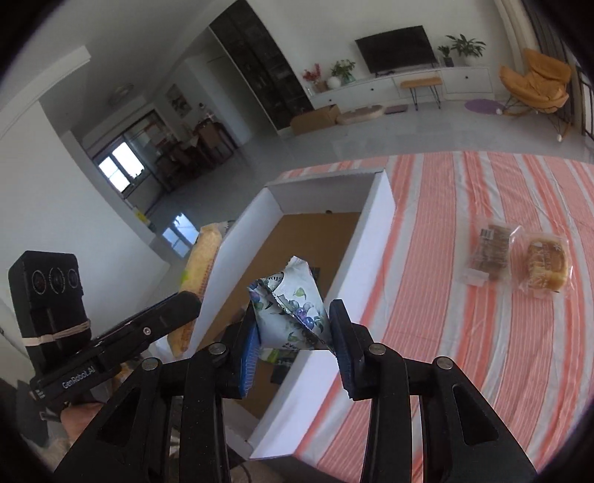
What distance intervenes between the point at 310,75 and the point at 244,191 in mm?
1863

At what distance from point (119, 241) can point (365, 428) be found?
2119mm

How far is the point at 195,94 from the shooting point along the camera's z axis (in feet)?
11.209

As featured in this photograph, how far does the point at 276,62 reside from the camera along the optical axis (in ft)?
7.924

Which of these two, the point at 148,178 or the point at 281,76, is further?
the point at 148,178

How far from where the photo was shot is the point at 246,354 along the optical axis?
7.8cm

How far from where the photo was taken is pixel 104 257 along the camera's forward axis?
1.448 meters

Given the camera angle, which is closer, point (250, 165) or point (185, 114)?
point (250, 165)

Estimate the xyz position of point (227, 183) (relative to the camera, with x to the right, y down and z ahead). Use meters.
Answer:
(-0.932, -0.869, 3.035)

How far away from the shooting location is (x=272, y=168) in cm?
255.7

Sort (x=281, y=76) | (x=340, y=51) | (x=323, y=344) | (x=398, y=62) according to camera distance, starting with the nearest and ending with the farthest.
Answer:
(x=323, y=344) → (x=398, y=62) → (x=340, y=51) → (x=281, y=76)

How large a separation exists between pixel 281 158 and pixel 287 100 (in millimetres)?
1092

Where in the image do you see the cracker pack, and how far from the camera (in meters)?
(196, 282), 0.148 meters

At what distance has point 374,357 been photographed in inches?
2.82

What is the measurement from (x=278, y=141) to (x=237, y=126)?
1.315 metres

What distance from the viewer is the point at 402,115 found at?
6.572ft

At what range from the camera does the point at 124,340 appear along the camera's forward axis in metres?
0.100

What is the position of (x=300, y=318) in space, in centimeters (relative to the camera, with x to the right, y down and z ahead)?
(0.3, 3.2, 9.8)

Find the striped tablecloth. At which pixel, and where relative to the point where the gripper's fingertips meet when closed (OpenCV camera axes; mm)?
[445,334], offset (203, 83, 112)
